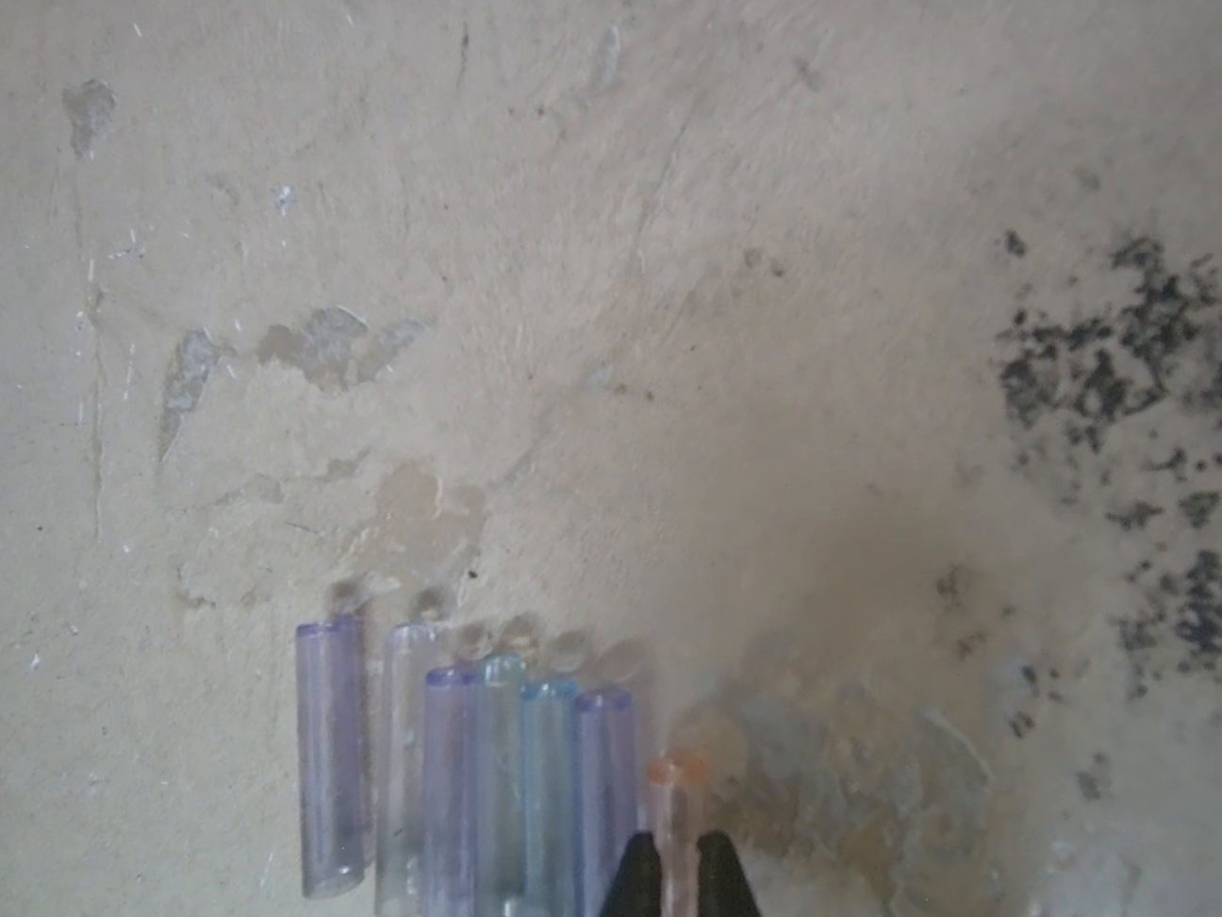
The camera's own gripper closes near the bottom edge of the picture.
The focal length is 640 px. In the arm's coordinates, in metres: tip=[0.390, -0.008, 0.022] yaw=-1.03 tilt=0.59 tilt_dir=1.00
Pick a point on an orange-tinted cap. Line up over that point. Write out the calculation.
Orange-tinted cap: at (677, 798)
Spot straight below the gripper: (697, 841)
Gap right in the image: about -0.003 m
Gap up in the image: about 0.007 m
Image right, in the arm's axes = (cos(yaw), sin(yaw)) = (cos(-1.03), sin(-1.03)) = (0.515, -0.857)
Image up, in the arm's axes = (-sin(yaw), cos(yaw)) = (0.857, 0.515)
Move = gap right * image right + gap up * image up = -0.003 * (0.515, -0.857) + 0.007 * (0.857, 0.515) = (0.004, 0.006) m
New position = tip + move = (0.390, -0.008) + (0.004, 0.006) = (0.394, -0.002) m
Distance to move = sqrt(0.004^2 + 0.006^2) = 0.007 m
Lined up before the move (within 0.02 m)? 0.007 < 0.02, so yes
